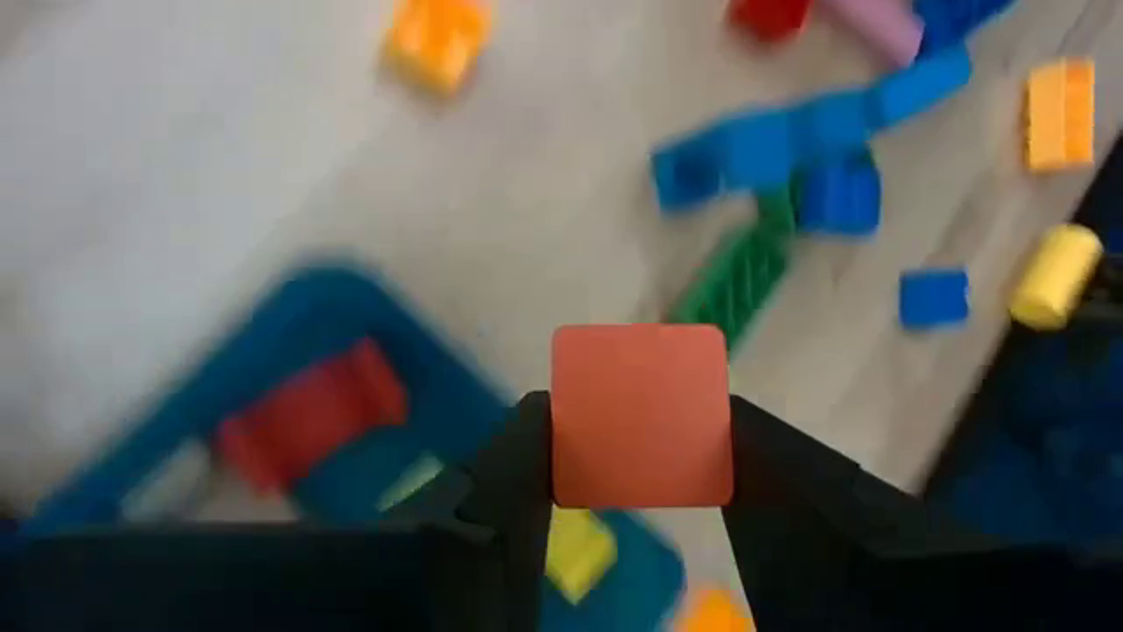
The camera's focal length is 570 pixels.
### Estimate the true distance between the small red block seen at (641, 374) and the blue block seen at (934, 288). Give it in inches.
12.1 in

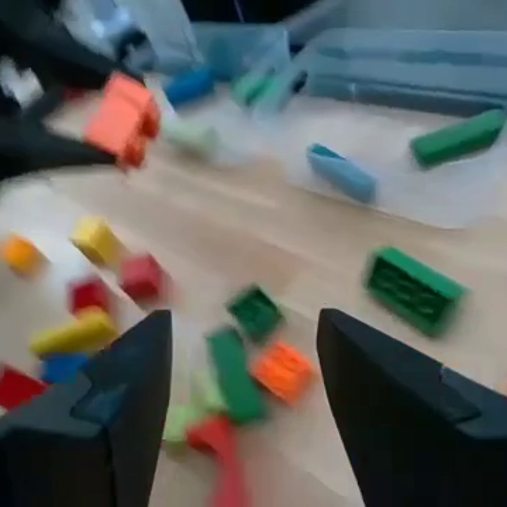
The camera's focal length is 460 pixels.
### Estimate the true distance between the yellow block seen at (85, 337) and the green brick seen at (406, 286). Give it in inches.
10.8 in

